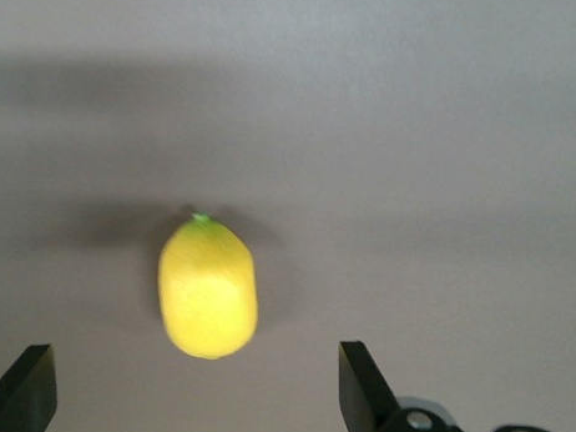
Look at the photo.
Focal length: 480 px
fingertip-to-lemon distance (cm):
10
